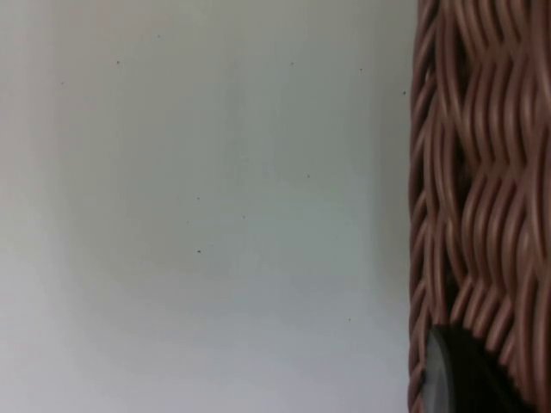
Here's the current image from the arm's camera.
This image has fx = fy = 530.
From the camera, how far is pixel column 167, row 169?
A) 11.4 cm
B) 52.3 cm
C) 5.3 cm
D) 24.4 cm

D

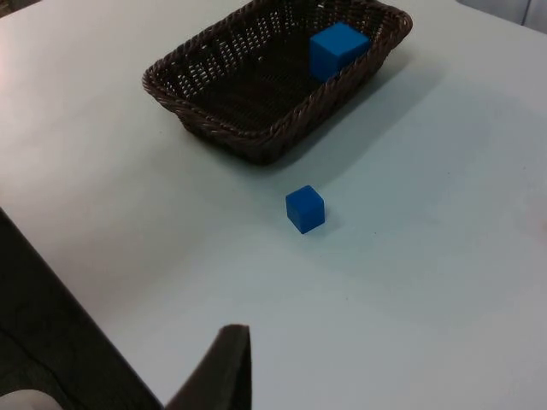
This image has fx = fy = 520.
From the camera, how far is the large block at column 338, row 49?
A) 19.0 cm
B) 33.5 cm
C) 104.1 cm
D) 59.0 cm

D

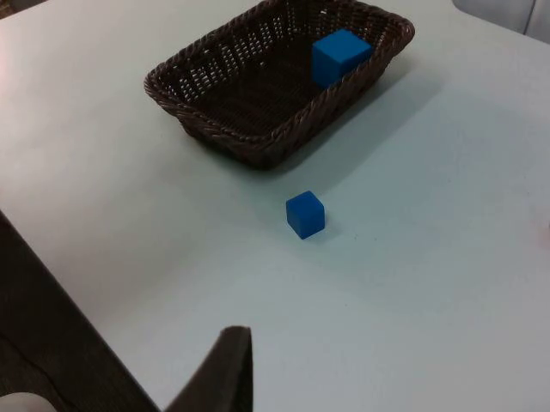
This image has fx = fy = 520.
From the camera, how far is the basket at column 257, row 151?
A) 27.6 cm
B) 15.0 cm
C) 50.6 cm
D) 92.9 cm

C

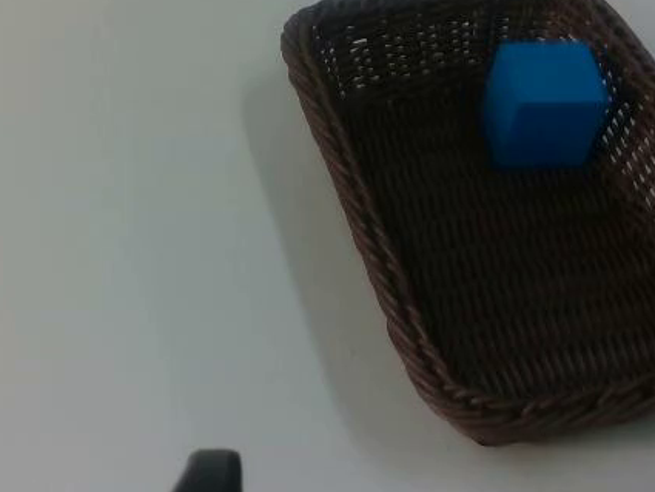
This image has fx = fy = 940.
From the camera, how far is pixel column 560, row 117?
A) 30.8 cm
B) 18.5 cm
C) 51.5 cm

C

